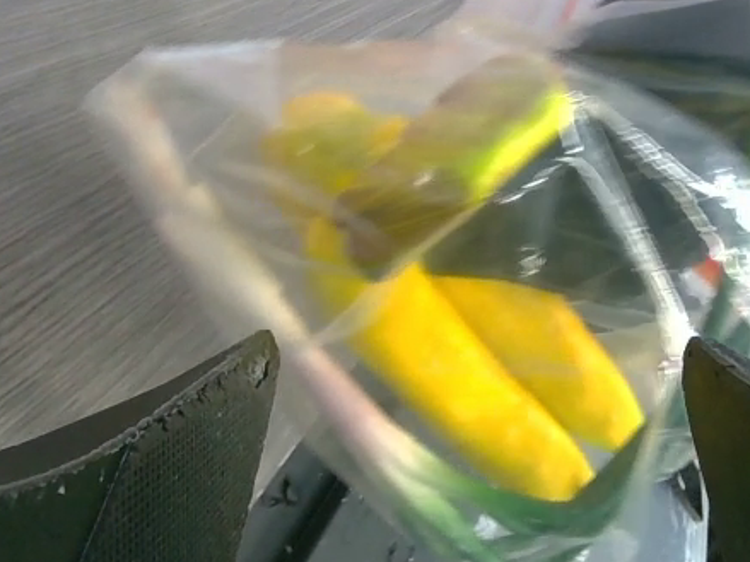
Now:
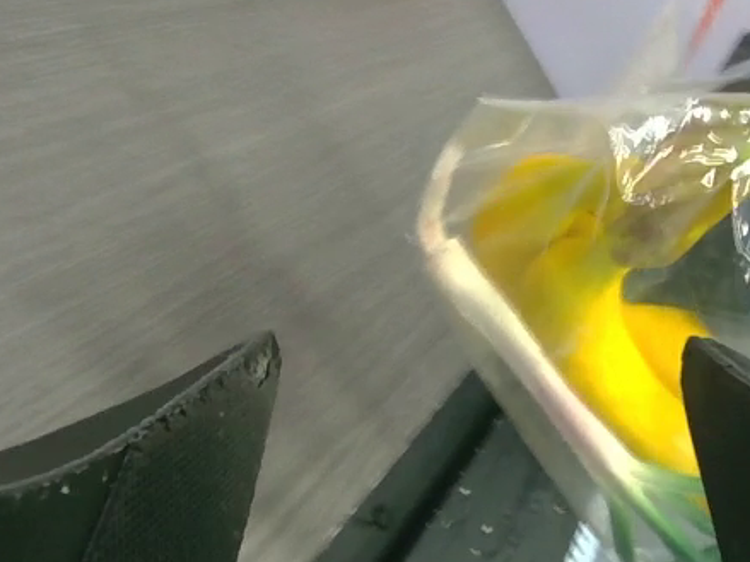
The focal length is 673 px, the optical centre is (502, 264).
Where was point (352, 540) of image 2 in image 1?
[260, 524]
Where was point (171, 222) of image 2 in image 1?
[30, 140]
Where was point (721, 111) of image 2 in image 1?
moved
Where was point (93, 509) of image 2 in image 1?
on the gripper
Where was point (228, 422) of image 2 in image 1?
on the gripper
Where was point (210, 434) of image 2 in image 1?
on the gripper
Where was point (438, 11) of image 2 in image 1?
out of view
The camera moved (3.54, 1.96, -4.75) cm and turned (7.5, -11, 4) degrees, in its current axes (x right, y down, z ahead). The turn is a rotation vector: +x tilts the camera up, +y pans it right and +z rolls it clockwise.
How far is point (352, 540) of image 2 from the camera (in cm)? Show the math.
In image 1: (260, 524)
Lens distortion: small
With the camera's turn undone = (260, 524) rotated by (-7.5, 11, -4) degrees = (410, 628)
Disparity in y = 628 − 540 = 88 px
Pixels from centre = 628 − 264 = 364 px
Depth = (focal length × move down − pixels from centre × move ahead) ÷ disparity = (673 × 1.96 − 364 × (-4.75)) ÷ 88 = (1319.08 − (-1729)) ÷ 88 = 3048.08 ÷ 88 = 34.6 cm
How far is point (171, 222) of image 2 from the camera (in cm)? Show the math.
In image 1: (30, 140)
Lens distortion: small
With the camera's turn undone = (30, 140) rotated by (-7.5, 11, -4) degrees = (202, 263)
Disparity in y = 263 − 222 = 41 px
Pixels from centre = 263 − 264 = -1 px
Depth = (focal length × move down − pixels from centre × move ahead) ÷ disparity = (673 × 1.96 − (-1) × (-4.75)) ÷ 41 = (1319.08 − 4.75) ÷ 41 = 1314.33 ÷ 41 = 32.1 cm
